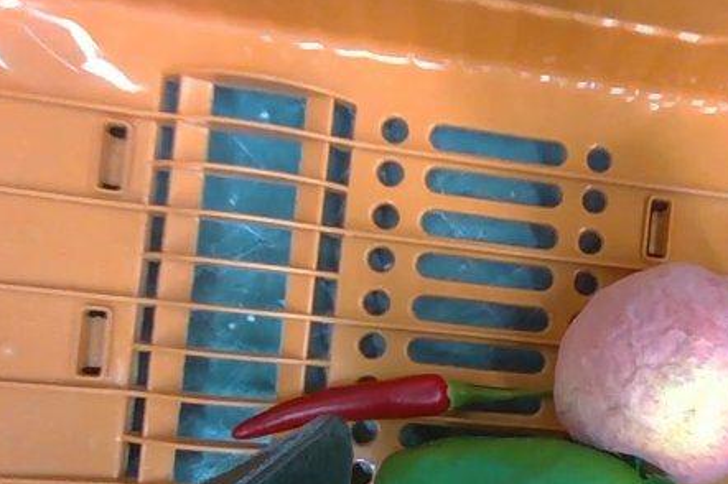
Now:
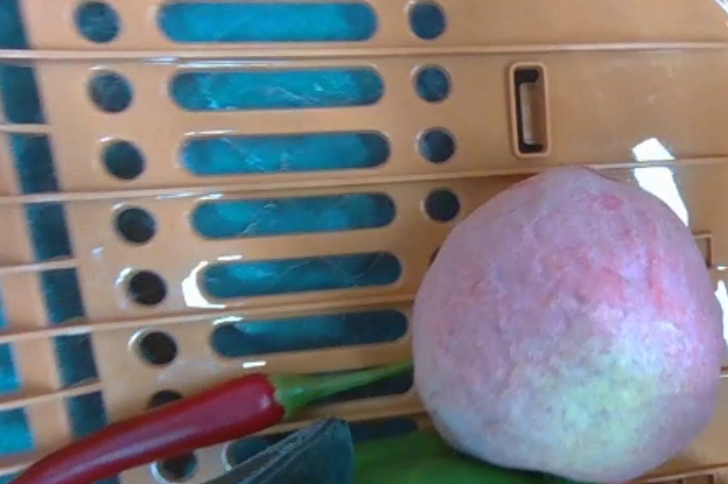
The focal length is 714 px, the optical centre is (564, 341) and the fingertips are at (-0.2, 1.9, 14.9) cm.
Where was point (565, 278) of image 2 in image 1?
[679, 319]
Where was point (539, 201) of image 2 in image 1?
[664, 275]
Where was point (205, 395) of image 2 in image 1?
[396, 382]
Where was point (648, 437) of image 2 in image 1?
[719, 437]
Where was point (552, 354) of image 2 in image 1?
[664, 364]
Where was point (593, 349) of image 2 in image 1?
[692, 364]
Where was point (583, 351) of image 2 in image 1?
[685, 365]
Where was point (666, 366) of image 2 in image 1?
out of view
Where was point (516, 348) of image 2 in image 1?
[640, 358]
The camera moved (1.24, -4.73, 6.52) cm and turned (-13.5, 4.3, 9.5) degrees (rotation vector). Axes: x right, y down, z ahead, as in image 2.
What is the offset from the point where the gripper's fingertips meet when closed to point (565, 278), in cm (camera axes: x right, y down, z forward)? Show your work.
Match in image 1: (679, 319)
Lens distortion: small
Without the rotation = (679, 319) rotated by (13.5, -4.3, -9.5) degrees = (608, 133)
Disparity in y = 133 − 278 = -145 px
Pixels from centre = 133 − 341 = -208 px
Depth = (focal length × move down − pixels from centre × move ahead) / disparity = (714 × (-4.73) − (-208) × 6.52) / (-145) = (-3377.22 − (-1356.16)) / (-145) = -2021.06 / (-145) = 13.9 cm
Right of the camera = (x − centre x) × depth / focal length = (565 − 564) × 13.9 / 714 = 0.0 cm
Down from the camera = (y − centre y) × depth / focal length = (278 − 341) × 13.9 / 714 = -1.2 cm
From the fingertips = (right, down, depth) − fingertips = (0.0, -1.2, 13.9) − (-0.2, 1.9, 14.9) = (0.2, -3.1, -1.0) cm
Would the fingertips close on that exact spot? no
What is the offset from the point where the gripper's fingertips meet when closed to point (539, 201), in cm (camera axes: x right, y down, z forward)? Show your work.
Match in image 1: (664, 275)
Lens distortion: small
Without the rotation = (664, 275) rotated by (13.5, -4.3, -9.5) degrees = (587, 88)
Disparity in y = 88 − 201 = -113 px
Pixels from centre = 88 − 341 = -253 px
Depth = (focal length × move down − pixels from centre × move ahead) / disparity = (714 × (-4.73) − (-253) × 6.52) / (-113) = (-3377.22 − (-1649.56)) / (-113) = -1727.66 / (-113) = 15.3 cm
Right of the camera = (x − centre x) × depth / focal length = (539 − 564) × 15.3 / 714 = -0.5 cm
Down from the camera = (y − centre y) × depth / focal length = (201 − 341) × 15.3 / 714 = -3.0 cm
From the fingertips = (right, down, depth) − fingertips = (-0.5, -3.0, 15.3) − (-0.2, 1.9, 14.9) = (-0.3, -4.9, 0.4) cm
Would the fingertips close on that exact spot? no
